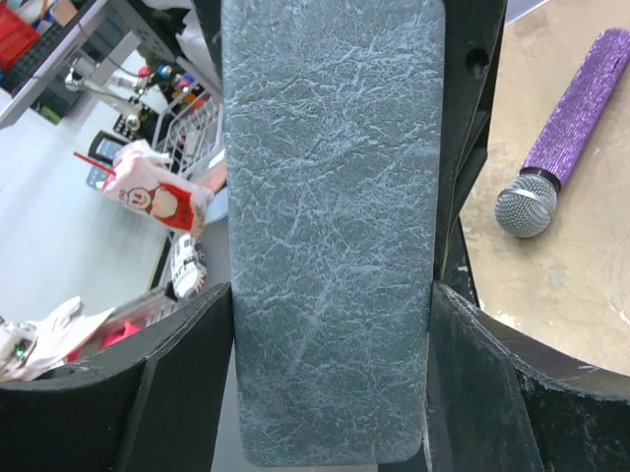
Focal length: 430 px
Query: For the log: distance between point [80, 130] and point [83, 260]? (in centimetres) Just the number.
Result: 91.9
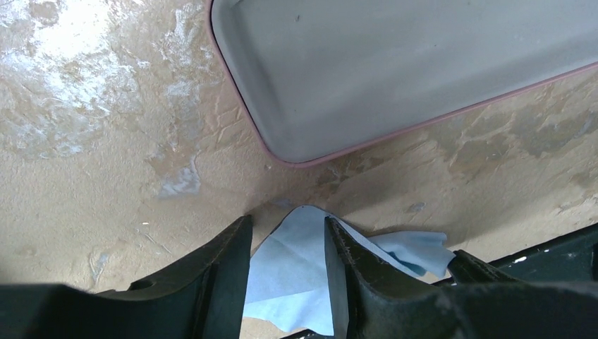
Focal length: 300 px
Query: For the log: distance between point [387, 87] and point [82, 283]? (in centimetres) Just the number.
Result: 18.3
